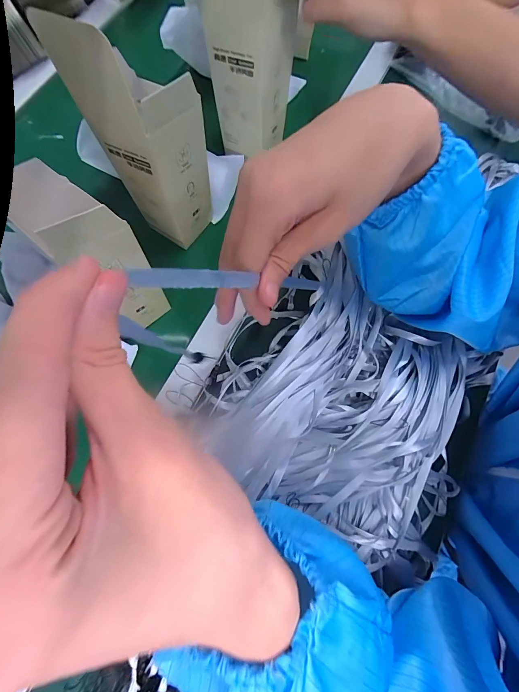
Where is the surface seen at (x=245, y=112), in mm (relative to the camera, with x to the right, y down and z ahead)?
(-16, -279, 387)

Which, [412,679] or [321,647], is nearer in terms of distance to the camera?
[321,647]

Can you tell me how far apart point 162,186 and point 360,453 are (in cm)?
32.9

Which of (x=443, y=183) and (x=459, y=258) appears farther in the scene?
(x=459, y=258)

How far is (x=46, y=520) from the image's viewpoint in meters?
0.065

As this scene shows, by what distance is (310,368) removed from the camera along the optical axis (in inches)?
12.48

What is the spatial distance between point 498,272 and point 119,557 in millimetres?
330

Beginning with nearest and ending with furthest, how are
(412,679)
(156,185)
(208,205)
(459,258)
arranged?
(412,679) → (459,258) → (156,185) → (208,205)

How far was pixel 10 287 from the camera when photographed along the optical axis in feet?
1.156

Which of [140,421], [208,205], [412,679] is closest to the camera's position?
[140,421]

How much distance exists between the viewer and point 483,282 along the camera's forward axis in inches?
11.19

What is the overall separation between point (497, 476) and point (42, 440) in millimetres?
388

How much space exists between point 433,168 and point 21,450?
238 mm

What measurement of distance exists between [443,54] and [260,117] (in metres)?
0.198

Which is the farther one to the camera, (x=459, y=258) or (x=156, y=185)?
(x=156, y=185)

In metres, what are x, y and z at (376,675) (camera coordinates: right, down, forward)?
(0.055, 0.156, 0.154)

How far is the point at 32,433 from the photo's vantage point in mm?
69

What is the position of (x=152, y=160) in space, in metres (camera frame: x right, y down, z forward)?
(-0.097, -0.170, 0.297)

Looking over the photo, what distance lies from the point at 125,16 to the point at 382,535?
0.877 m

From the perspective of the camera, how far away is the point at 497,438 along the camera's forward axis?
315 millimetres

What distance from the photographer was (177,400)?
14.39 inches

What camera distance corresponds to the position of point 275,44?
0.333 m

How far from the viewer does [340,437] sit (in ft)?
1.038
